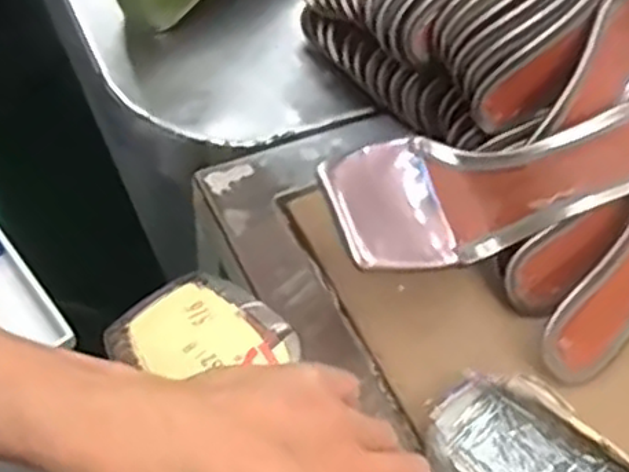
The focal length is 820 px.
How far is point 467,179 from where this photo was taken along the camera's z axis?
47.0 centimetres

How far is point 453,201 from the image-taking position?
46.8cm

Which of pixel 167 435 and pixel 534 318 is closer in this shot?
pixel 167 435

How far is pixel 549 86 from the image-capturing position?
0.50 metres

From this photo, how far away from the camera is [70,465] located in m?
0.27

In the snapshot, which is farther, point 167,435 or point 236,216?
point 236,216

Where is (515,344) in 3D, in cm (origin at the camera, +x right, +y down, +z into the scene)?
(11.5, 6.3, 47.4)

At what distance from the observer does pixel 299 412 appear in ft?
1.02

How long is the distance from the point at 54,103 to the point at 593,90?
1.28m

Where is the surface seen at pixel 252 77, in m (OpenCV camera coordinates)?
(-0.049, -0.122, 0.631)

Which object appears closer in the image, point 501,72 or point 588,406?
point 588,406

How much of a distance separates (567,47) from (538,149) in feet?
0.23

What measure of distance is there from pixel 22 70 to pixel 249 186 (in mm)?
1198

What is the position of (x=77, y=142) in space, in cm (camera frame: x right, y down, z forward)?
(-46.6, -18.4, 158.4)

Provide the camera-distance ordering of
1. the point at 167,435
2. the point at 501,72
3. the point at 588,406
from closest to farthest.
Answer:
the point at 167,435 → the point at 588,406 → the point at 501,72

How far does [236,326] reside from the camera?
0.37 meters

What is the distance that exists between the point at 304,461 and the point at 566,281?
238 millimetres

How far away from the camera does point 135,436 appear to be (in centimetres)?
27.6

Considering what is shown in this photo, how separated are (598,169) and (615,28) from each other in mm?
93

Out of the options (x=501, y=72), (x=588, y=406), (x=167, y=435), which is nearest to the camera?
(x=167, y=435)

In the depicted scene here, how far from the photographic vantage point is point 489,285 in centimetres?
48.9

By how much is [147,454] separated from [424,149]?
0.25 meters

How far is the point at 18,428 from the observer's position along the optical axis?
0.869 feet
